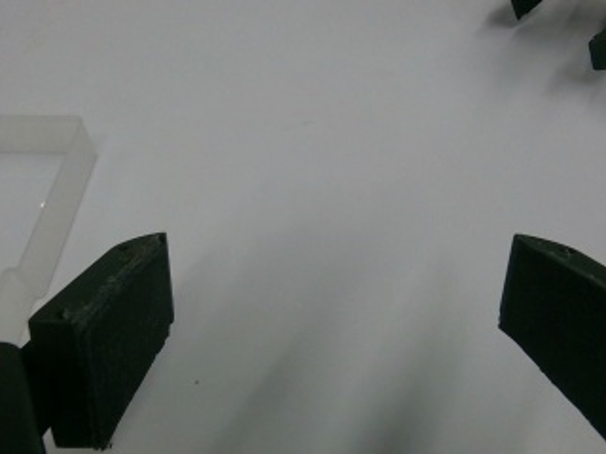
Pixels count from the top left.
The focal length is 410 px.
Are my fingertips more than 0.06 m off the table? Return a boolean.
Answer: False.
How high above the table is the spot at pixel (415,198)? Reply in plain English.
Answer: It's 0.000 m up.
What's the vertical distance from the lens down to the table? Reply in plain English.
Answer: The camera is at 0.137 m.
